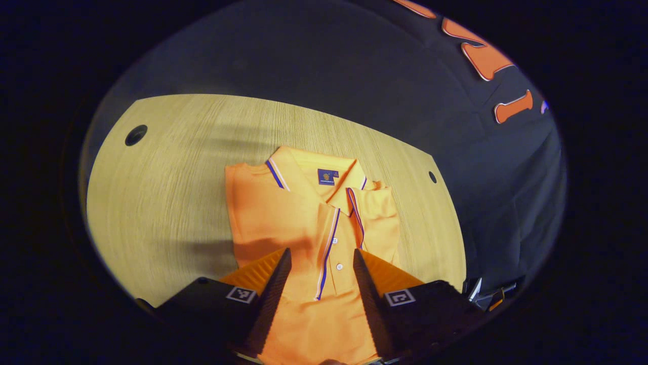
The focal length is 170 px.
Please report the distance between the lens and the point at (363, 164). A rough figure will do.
333 mm
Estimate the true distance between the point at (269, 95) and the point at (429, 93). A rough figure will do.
376 mm
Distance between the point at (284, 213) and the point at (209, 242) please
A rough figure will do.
107 mm
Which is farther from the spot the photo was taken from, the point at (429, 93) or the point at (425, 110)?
The point at (425, 110)
